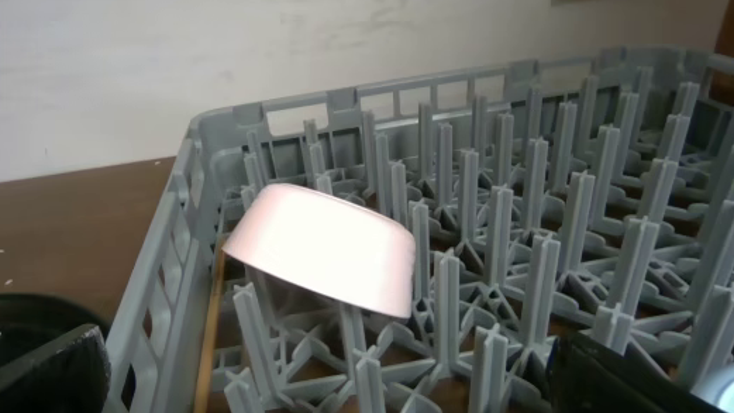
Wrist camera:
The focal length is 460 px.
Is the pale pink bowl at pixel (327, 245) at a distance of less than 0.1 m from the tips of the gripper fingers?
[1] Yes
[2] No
[2] No

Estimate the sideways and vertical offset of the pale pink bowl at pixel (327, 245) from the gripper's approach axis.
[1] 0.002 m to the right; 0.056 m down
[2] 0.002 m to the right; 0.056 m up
[1] 0.002 m to the right; 0.056 m down

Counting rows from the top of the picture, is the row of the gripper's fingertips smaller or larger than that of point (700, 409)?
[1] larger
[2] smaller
[2] smaller

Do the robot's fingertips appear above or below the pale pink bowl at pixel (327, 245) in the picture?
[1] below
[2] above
[1] below

